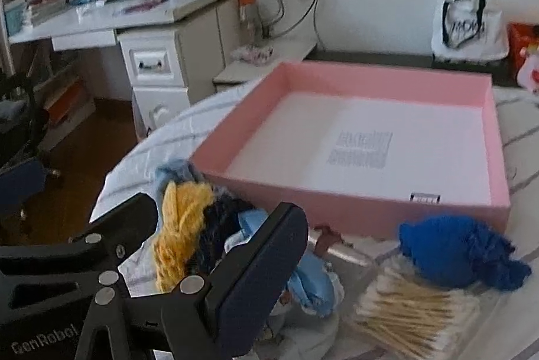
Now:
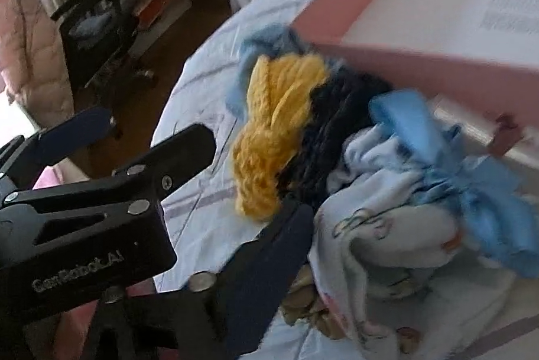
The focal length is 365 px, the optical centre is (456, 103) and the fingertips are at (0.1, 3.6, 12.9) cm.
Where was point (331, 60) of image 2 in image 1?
[216, 187]
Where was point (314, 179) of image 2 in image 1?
[207, 264]
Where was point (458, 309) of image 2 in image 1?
[298, 345]
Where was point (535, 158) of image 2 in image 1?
[348, 254]
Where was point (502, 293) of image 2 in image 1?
[328, 337]
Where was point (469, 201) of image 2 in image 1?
[291, 273]
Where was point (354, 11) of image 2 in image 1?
[235, 149]
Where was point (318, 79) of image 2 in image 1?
[208, 200]
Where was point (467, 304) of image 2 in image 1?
[304, 342]
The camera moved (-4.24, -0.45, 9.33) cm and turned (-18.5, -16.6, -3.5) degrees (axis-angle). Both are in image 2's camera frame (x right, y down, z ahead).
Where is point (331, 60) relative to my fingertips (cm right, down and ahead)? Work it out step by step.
Match in image 1: (216, 187)
Lens distortion: too large to triangulate
Estimated depth ~ 20.5 cm
Right of the camera ~ -7.4 cm
Down from the camera ~ -2.5 cm
Offset = (right, down, depth) - fingertips = (-7.4, -2.5, 20.5) - (0.1, 3.6, 12.9) = (-7.5, -6.1, 7.6) cm
Would closing now pinch that exact spot? no
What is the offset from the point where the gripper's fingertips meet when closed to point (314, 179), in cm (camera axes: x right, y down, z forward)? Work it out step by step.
Match in image 1: (207, 264)
Lens distortion: too large to triangulate
Estimated depth ~ 14.3 cm
Right of the camera ~ -6.0 cm
Down from the camera ~ 3.2 cm
Offset = (right, down, depth) - fingertips = (-6.0, 3.2, 14.3) - (0.1, 3.6, 12.9) = (-6.1, -0.4, 1.4) cm
Would closing now pinch that exact spot? no
